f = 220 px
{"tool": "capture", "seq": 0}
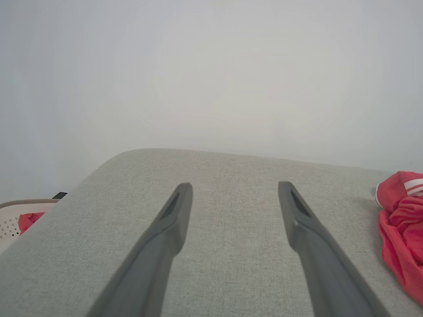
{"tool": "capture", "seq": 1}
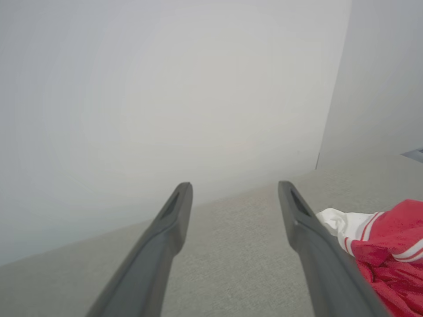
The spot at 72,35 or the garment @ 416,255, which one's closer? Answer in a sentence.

Between the garment @ 416,255 and the spot at 72,35, the one more in the foreground is the garment @ 416,255.

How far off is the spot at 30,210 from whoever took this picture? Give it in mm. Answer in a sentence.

The spot at 30,210 is at a depth of 474 mm.

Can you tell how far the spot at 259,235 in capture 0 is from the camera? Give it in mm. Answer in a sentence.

The estimated depth of the spot at 259,235 in capture 0 from the camera is 277 mm.

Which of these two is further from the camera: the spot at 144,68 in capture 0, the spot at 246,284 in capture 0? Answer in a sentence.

Comparing the spot at 144,68 in capture 0 with the spot at 246,284 in capture 0, the object at greater depth is the spot at 144,68 in capture 0.

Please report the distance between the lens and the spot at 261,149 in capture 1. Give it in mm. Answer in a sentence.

The depth at the spot at 261,149 in capture 1 is 606 mm.

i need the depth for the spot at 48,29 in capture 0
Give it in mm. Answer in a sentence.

Along the camera's viewing axis, the spot at 48,29 in capture 0 is 563 mm out.

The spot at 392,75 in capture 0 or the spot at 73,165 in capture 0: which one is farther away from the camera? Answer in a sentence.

Of the spot at 392,75 in capture 0 and the spot at 73,165 in capture 0, the one farther from the camera is the spot at 73,165 in capture 0.

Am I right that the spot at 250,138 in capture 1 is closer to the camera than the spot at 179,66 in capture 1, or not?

no

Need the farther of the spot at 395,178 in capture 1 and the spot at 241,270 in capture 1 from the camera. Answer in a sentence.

Of the spot at 395,178 in capture 1 and the spot at 241,270 in capture 1, the one sitting further away is the spot at 395,178 in capture 1.

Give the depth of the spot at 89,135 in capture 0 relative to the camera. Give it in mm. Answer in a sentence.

The spot at 89,135 in capture 0 is at a depth of 726 mm.

